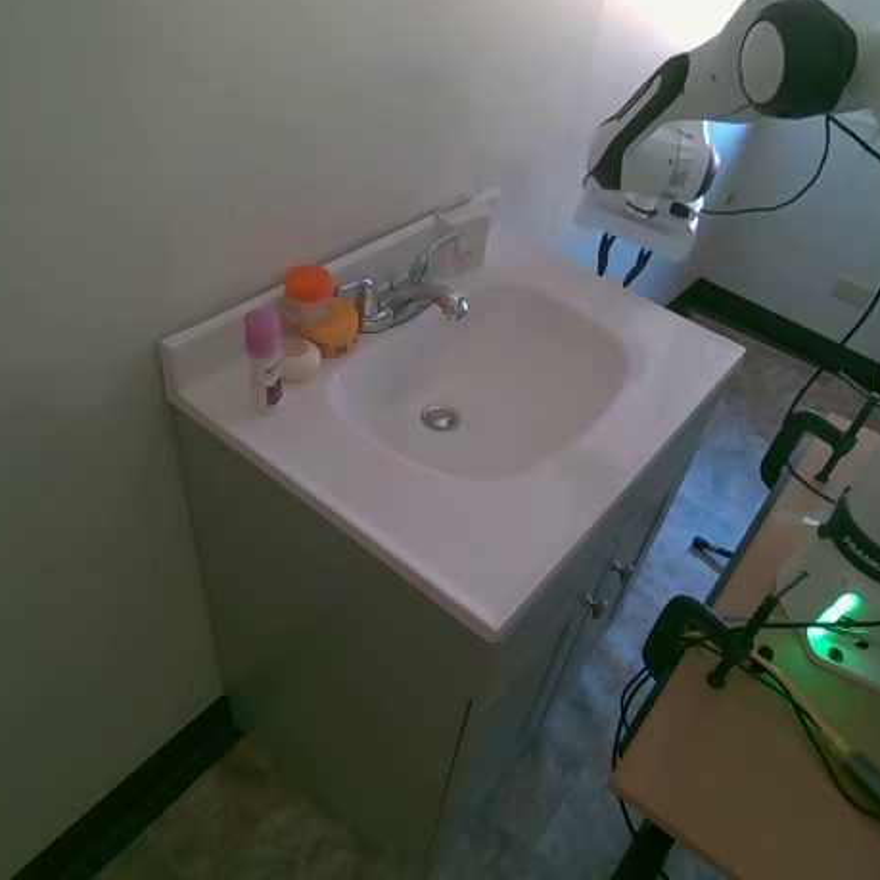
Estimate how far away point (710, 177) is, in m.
1.053
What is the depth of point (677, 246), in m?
1.225
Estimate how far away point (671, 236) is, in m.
1.219
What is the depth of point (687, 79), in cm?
87.5
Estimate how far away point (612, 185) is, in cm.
105.6
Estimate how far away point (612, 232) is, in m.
1.259
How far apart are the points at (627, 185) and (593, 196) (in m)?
0.181
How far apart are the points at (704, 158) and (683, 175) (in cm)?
3.6
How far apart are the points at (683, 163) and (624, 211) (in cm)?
19.7
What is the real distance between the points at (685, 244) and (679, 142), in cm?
20.9
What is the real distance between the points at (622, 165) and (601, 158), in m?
0.033
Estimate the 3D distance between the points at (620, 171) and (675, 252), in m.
0.244
